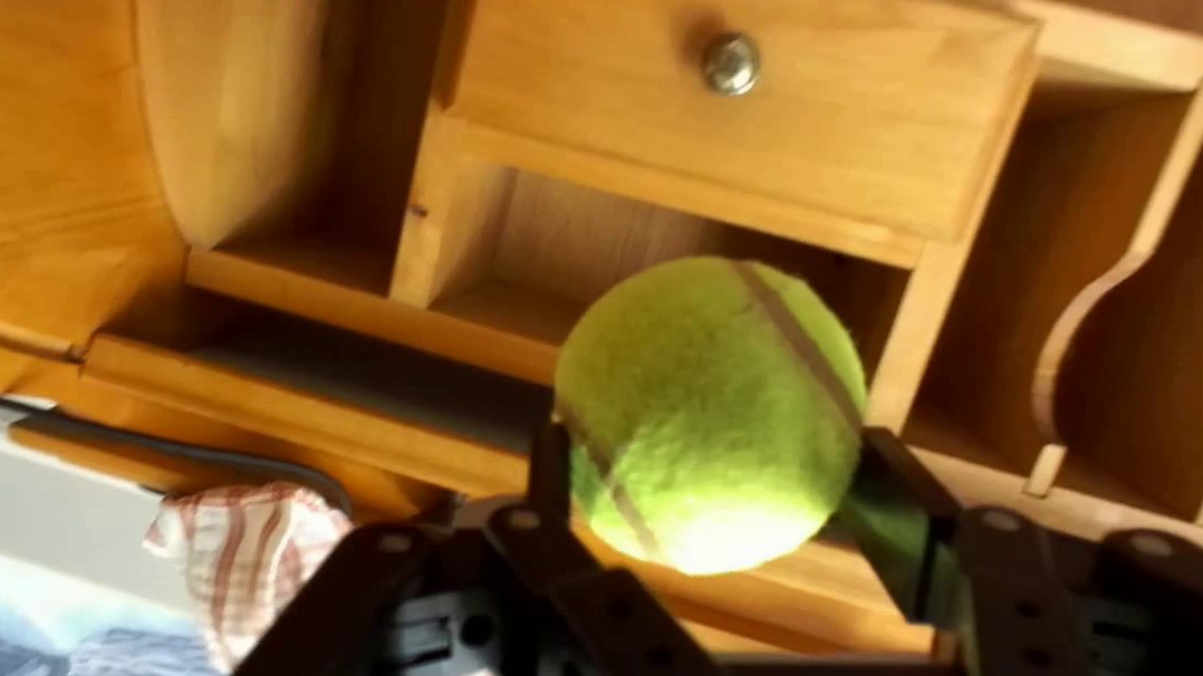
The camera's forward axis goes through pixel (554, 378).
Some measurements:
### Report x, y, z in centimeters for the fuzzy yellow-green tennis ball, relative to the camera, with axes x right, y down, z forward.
(2.8, 0.3, 14.8)

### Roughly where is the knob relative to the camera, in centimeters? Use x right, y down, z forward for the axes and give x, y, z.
(6.3, -11.7, 29.7)

